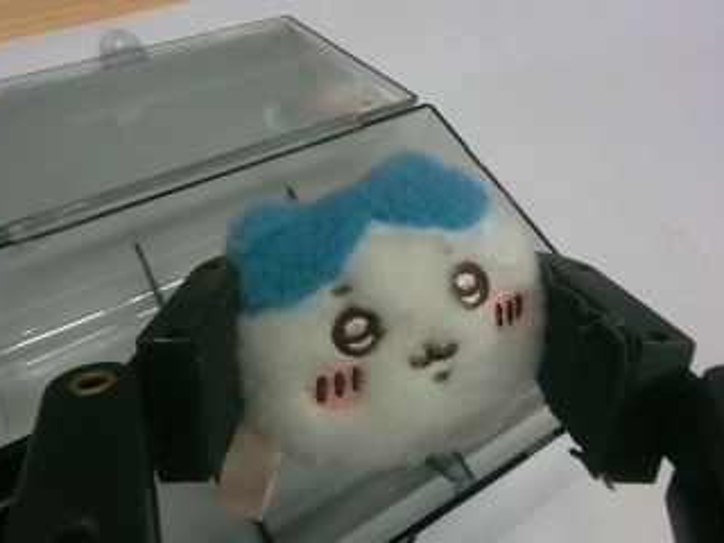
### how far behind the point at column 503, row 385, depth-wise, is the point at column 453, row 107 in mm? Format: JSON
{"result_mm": 181}

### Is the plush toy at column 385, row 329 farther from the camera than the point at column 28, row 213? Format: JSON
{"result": false}

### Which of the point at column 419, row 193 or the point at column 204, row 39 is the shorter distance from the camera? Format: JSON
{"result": "point at column 419, row 193"}

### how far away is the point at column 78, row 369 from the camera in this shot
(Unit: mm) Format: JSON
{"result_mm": 66}

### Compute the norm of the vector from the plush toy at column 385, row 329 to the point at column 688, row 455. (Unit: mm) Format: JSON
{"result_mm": 43}

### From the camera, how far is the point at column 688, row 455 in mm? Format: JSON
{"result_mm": 66}

